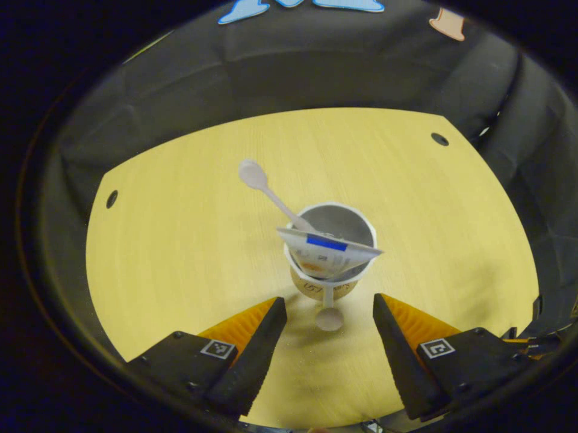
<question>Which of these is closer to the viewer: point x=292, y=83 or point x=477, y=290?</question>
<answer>point x=477, y=290</answer>
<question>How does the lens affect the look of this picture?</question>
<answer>Wide, fisheye-like view with dark corners</answer>
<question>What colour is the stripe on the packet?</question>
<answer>The stripe on the packet is blue.</answer>
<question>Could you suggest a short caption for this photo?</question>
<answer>Gripper above a cup holding a packet</answer>
